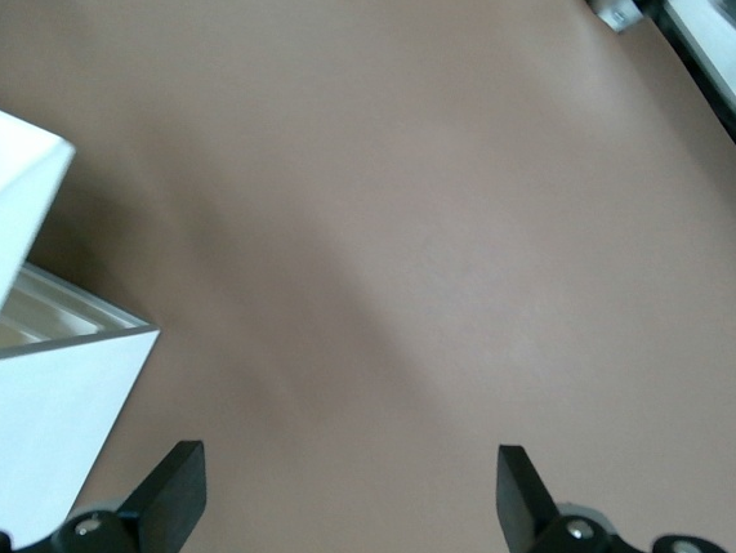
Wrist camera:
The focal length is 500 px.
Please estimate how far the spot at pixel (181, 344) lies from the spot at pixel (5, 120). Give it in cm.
approximately 28 cm
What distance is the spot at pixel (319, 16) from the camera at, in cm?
approximately 52 cm
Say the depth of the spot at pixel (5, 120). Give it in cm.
approximately 31 cm
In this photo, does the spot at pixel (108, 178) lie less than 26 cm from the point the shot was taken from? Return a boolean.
false
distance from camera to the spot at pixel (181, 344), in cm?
approximately 54 cm
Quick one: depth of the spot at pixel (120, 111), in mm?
approximately 544 mm
